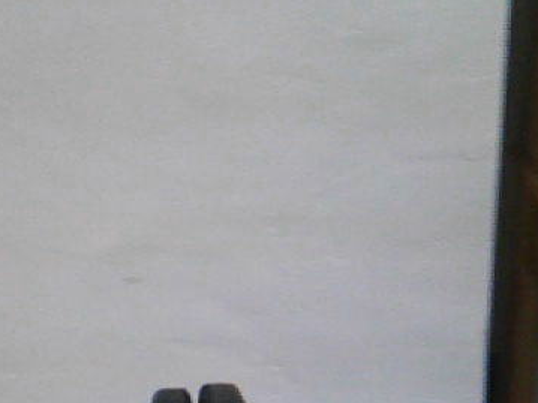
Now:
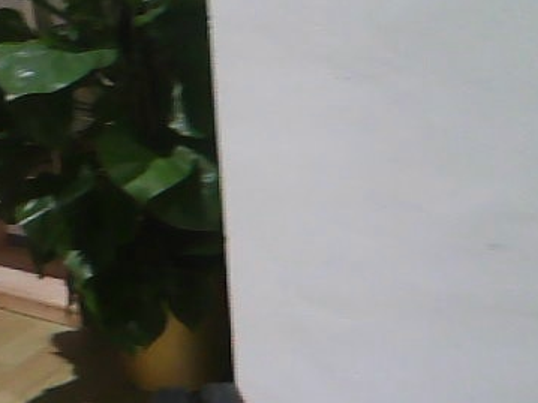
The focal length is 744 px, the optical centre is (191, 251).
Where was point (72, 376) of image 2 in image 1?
out of view
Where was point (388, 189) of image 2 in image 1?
[21, 234]
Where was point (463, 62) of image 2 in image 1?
[65, 98]
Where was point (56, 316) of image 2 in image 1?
out of view
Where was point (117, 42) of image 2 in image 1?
out of view
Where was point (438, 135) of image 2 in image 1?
[57, 174]
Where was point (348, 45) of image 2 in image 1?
out of view
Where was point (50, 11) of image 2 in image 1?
out of view
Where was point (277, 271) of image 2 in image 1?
out of view
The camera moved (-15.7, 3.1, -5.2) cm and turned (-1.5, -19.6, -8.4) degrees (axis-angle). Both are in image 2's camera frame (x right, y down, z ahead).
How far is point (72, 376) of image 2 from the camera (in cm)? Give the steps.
In image 1: out of view, so can't triangulate
Depth by eye ≈ 197.1 cm
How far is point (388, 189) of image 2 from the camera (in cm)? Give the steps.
In image 1: (21, 234)
Lens distortion: small
Without the rotation = (21, 234) rotated by (1.5, 19.6, 8.4) degrees = (284, 209)
Disparity in x = 284 - 388 = -104 px
Pixels from centre = 284 - 191 = 93 px
Depth = (focal length × move right - pixels from centre × move ahead) / disparity = (744 × (-15.7) - 93 × (-5.2)) / (-104) = (-11680.8 - (-483.6)) / (-104) = -11197.2 / (-104) = 107.7 cm
